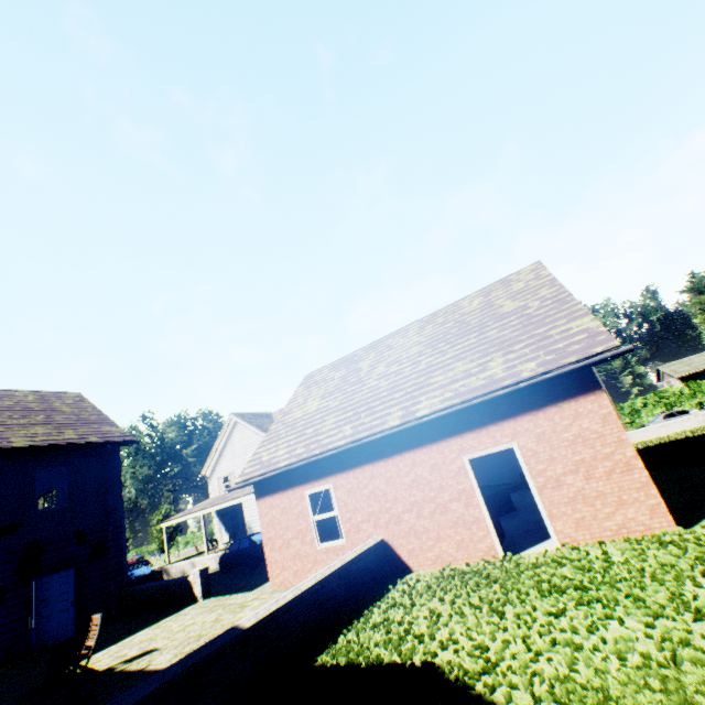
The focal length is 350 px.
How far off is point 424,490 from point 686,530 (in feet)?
15.7

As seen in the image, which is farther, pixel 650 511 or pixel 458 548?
pixel 458 548

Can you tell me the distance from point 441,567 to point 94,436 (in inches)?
626

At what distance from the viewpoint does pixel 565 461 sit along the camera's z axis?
7344 millimetres

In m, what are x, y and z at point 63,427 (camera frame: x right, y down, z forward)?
(-13.09, 3.41, 15.95)

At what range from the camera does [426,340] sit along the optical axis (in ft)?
41.4

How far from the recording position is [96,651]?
9.65 meters

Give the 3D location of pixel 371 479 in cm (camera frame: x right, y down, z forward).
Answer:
(52, 344, 954)

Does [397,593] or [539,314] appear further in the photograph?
[539,314]

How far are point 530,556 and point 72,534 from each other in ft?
53.9

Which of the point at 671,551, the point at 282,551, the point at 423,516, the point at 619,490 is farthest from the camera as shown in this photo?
the point at 282,551

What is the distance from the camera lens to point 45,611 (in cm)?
1234

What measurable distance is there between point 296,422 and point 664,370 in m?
62.9

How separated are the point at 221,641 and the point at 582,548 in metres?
6.58

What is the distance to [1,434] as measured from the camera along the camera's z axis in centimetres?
1388

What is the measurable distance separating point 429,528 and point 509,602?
328 cm

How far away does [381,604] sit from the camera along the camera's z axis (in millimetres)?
6992

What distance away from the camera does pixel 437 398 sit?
905cm

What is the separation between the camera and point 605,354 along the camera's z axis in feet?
22.6

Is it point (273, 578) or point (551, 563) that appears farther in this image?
point (273, 578)

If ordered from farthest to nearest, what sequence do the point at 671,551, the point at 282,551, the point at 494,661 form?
the point at 282,551 → the point at 671,551 → the point at 494,661

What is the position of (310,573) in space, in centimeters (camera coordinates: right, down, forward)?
(-122, 633, 1011)

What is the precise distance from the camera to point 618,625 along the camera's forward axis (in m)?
4.13
